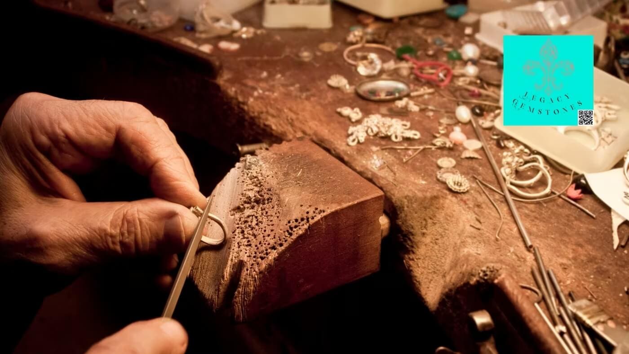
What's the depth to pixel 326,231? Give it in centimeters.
32.1
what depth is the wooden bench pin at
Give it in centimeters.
31.4
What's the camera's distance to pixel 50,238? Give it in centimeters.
32.7
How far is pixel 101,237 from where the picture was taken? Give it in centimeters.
32.5
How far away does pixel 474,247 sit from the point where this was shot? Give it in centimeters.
33.9
